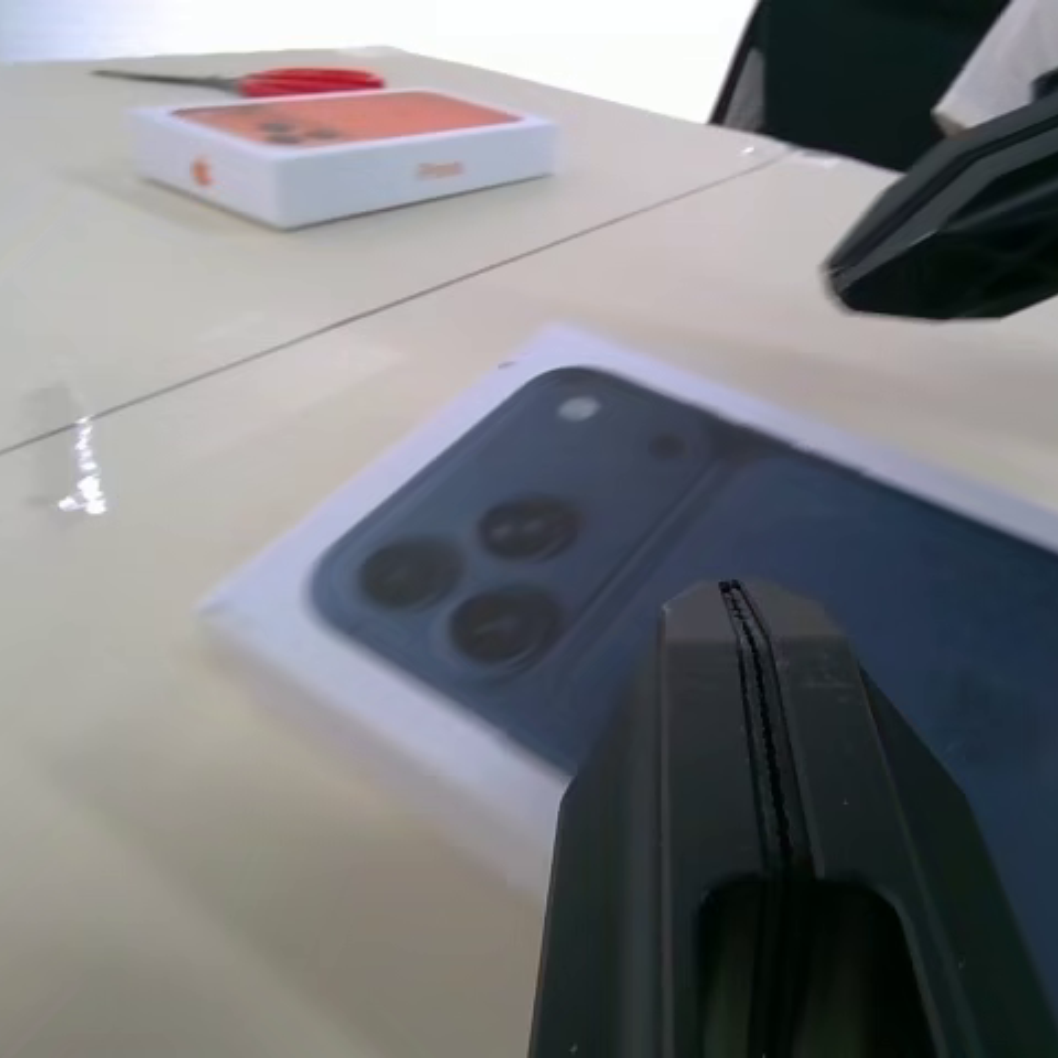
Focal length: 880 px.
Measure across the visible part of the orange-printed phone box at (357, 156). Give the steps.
Real size ≈ 19.4 cm
Endpoints: (144, 174), (555, 141)
Size in pixels = √((555 - 144)² + (174 - 141)²) = 412 px
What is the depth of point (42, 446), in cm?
20.0
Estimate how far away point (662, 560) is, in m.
0.143
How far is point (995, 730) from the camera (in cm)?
11.9
